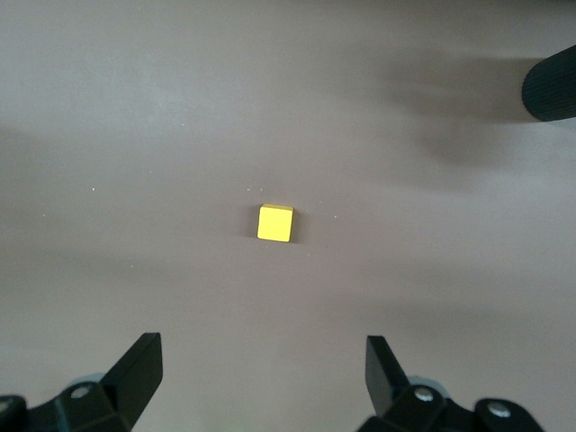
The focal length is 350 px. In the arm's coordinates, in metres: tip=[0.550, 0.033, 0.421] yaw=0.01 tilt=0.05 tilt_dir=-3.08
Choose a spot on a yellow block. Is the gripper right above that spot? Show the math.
Yellow block: at (274, 224)
Spot straight below the gripper: (294, 222)
Offset right in the picture ~ -0.028 m
Offset up in the picture ~ 0.003 m
Picture right, in the arm's axes = (cos(yaw), sin(yaw)) = (cos(0.01), sin(0.01)) = (1.000, 0.010)
Picture up, in the arm's axes = (-sin(yaw), cos(yaw)) = (-0.010, 1.000)
Move = offset right * picture right + offset up * picture up = -0.028 * (1.000, 0.010) + 0.003 * (-0.010, 1.000) = (-0.028, 0.003) m
Goal = tip + move = (0.550, 0.033) + (-0.028, 0.003) = (0.522, 0.036) m
Length of the move = sqrt((-0.028)**2 + 0.003**2) = 0.028 m
Lined up (within 0.02 m)? 0.028 >= 0.02, so no
